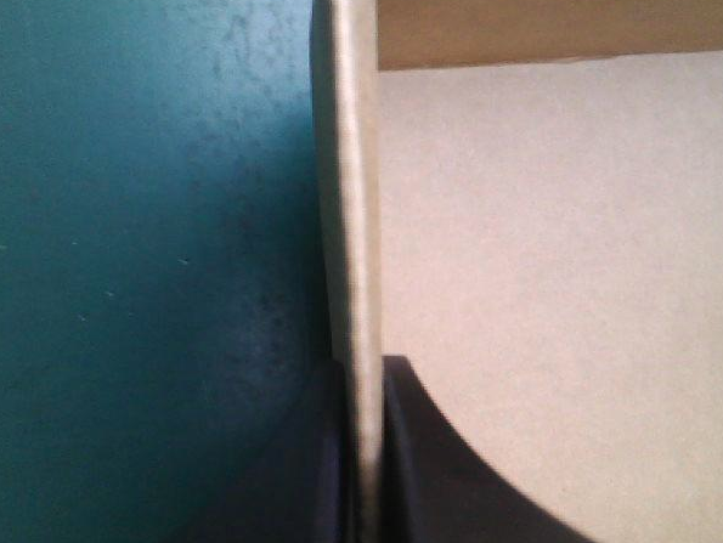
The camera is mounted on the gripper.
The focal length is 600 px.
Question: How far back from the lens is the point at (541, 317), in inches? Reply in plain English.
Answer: The point at (541, 317) is at a depth of 8.1in.

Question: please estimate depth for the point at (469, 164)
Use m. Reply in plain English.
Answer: The distance from the camera to the point at (469, 164) is 0.188m.

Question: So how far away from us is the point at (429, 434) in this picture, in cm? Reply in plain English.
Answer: The distance from the camera to the point at (429, 434) is 8.7cm.

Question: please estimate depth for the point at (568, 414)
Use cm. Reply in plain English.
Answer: The point at (568, 414) appears at a camera distance of 21.6cm.

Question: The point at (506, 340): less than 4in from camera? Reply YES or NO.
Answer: NO

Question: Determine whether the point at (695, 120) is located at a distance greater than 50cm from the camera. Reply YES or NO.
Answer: NO

